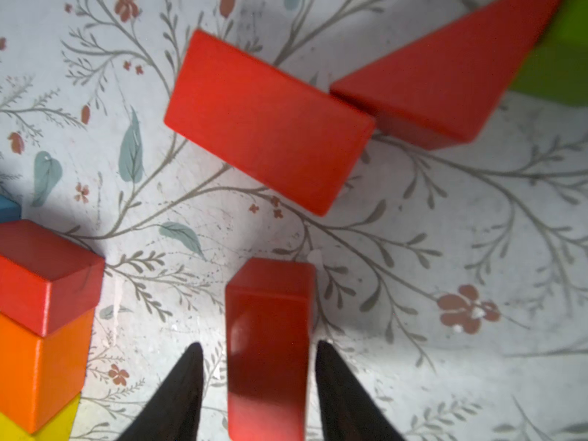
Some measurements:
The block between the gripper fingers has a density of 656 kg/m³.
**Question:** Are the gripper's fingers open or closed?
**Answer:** Open

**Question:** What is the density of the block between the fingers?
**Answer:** 656 kg/m³

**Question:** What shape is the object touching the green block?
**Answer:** It is a triangular wedge.

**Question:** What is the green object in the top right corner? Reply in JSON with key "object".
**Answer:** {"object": "block"}

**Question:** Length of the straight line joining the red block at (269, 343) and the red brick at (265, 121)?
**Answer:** 6.6 cm.

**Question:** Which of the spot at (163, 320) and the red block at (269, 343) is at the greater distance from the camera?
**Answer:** The spot at (163, 320).

